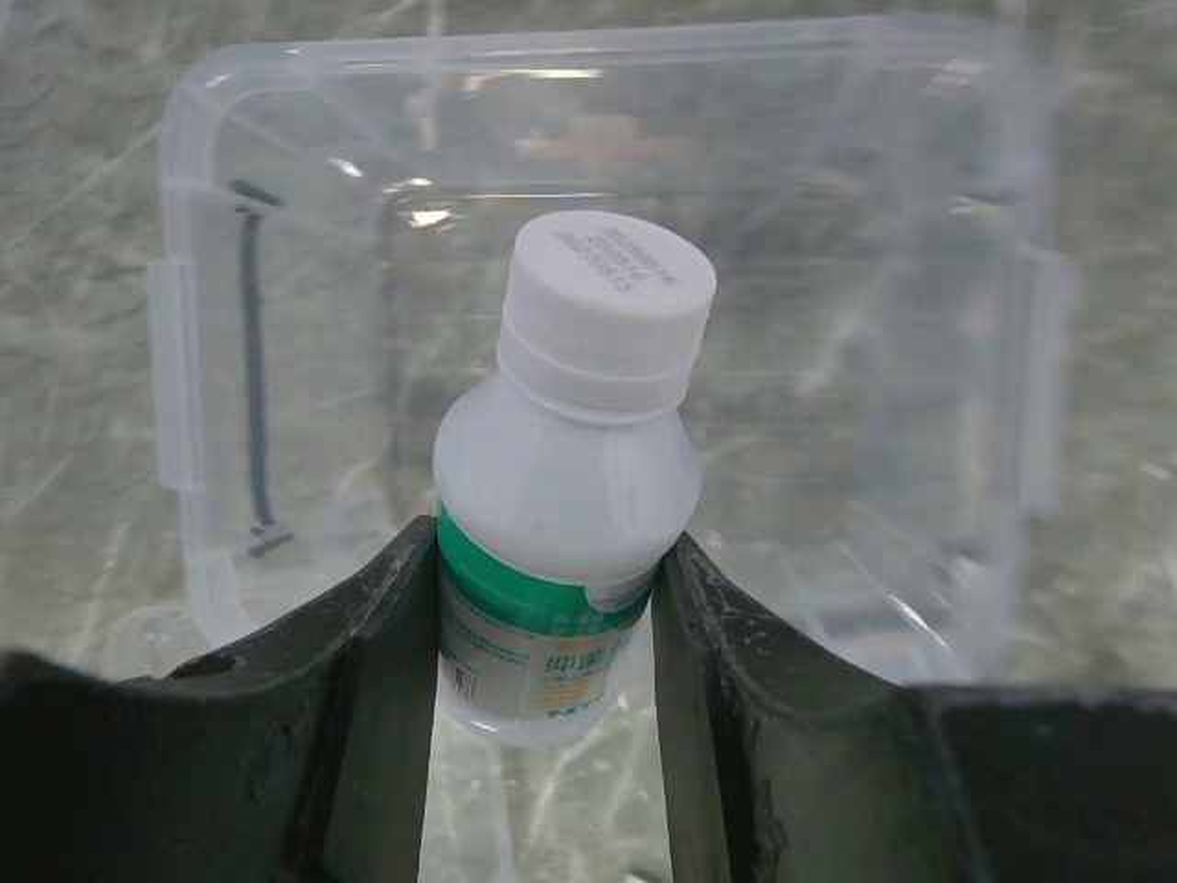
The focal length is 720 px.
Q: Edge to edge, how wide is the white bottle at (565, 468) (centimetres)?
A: 4cm
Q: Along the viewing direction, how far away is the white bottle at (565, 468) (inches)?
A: 4in
